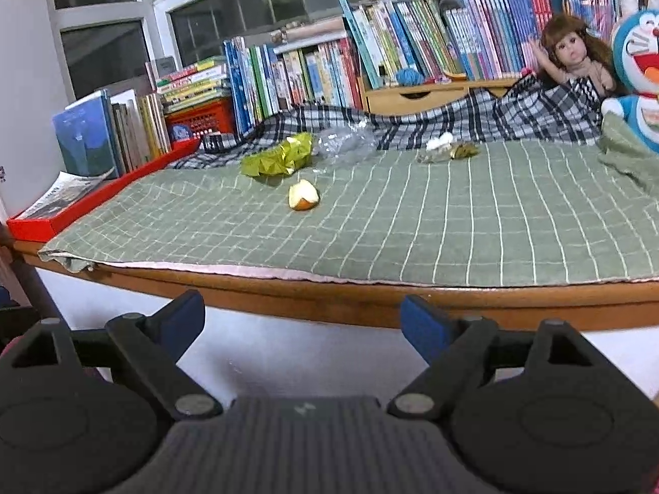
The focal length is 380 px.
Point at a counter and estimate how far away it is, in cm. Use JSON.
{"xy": [361, 303], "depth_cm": 36.0}
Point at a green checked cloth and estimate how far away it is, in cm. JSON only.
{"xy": [462, 218], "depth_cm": 39.5}
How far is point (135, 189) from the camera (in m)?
0.754
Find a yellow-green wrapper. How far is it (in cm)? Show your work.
Pixel: (280, 157)
Opposite edges: (246, 175), (313, 144)
Size in the image = √((313 - 246)² + (175 - 144)²) = 74 px
Actual size ≈ 12.5 cm
Distance from the camera = focal length · actual size / size in the image = 380 · 12.5 / 74 = 64.2 cm
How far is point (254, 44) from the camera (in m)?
0.977
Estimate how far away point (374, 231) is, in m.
0.414
